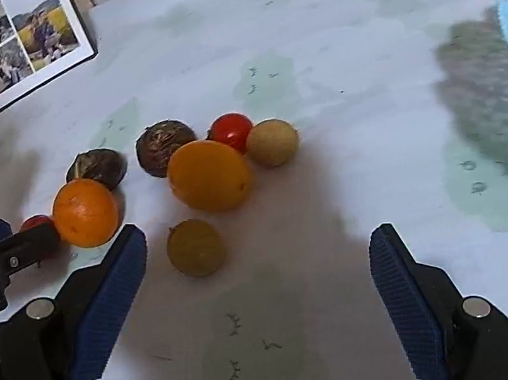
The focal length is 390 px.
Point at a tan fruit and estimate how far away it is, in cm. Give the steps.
Pixel: (195, 247)
Endpoints: (180, 222), (211, 274)
Size in pixels = √((211 − 180)² + (274 − 222)²) = 61 px
Actual size ≈ 2.7 cm
Distance = focal length × actual size ÷ size in pixels = 390 × 2.7 ÷ 61 = 17.3 cm
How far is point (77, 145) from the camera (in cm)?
29.2
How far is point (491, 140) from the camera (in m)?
0.175
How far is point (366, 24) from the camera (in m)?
0.292
